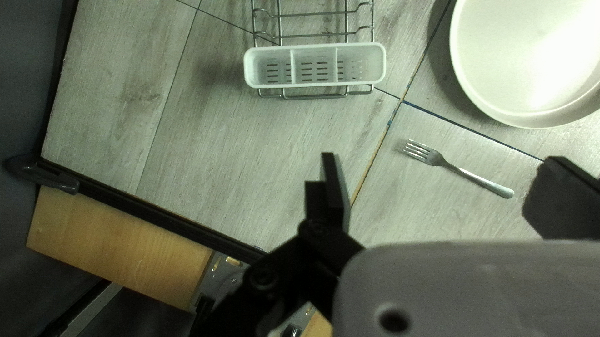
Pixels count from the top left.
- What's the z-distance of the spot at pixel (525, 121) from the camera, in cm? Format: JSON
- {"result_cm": 46.3}
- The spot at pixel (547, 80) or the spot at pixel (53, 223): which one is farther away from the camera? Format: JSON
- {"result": "spot at pixel (53, 223)"}
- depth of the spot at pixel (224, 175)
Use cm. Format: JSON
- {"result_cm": 51.7}
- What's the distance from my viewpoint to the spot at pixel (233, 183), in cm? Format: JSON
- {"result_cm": 51.9}
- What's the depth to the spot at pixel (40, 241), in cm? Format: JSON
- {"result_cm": 56.0}
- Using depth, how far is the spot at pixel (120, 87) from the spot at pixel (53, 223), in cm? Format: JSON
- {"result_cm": 25.8}
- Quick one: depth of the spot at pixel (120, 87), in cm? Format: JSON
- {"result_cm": 49.6}
